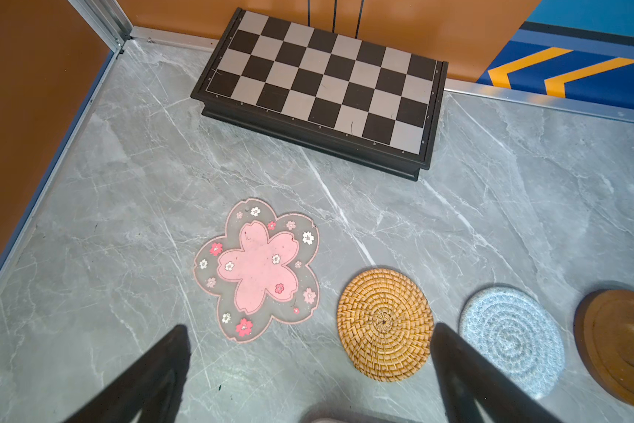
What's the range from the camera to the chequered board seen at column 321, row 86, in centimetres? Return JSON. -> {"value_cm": 33.2}
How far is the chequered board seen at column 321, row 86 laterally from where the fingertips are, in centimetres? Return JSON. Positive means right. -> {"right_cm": 1.3}
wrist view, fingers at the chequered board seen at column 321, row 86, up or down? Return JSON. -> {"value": "up"}
